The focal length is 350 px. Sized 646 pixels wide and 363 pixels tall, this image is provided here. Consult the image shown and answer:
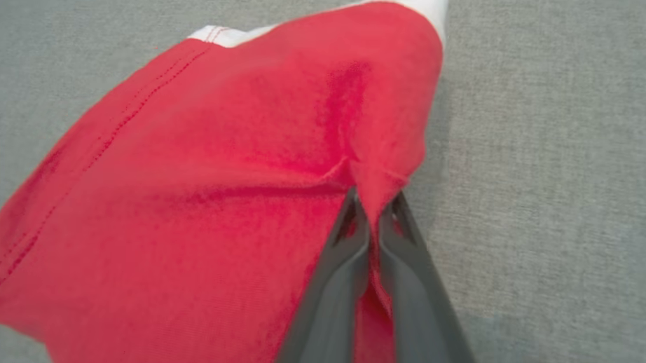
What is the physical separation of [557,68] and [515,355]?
12.6 centimetres

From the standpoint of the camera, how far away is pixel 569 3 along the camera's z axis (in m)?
0.161

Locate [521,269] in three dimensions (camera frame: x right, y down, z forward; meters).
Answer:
(0.075, 0.033, 0.124)

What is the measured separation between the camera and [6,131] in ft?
0.757

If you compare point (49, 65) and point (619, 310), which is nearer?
point (619, 310)

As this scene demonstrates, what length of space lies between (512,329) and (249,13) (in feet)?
0.698

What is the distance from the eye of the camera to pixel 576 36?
153 mm

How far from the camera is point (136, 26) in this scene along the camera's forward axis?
0.769 ft

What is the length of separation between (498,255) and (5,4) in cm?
42.6

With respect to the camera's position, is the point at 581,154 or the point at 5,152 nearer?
the point at 581,154

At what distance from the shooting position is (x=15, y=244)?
19.7 centimetres

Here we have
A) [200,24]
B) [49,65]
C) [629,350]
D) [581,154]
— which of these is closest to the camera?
[629,350]

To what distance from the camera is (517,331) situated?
0.389ft

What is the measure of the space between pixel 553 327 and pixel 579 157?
6.9 cm

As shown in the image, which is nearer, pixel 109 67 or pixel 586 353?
pixel 586 353

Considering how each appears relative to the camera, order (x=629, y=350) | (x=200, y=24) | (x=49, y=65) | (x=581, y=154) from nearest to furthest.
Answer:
(x=629, y=350) < (x=581, y=154) < (x=200, y=24) < (x=49, y=65)

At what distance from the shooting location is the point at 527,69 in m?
0.152

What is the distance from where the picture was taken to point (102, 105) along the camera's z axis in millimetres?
209

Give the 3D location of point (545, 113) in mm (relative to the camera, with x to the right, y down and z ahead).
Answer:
(98, -30, 142)

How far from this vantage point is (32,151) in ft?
0.709

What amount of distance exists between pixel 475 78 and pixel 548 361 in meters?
0.120

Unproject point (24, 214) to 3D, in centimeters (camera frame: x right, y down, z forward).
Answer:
(-16.5, 1.8, 20.3)

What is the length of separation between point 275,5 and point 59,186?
0.157m
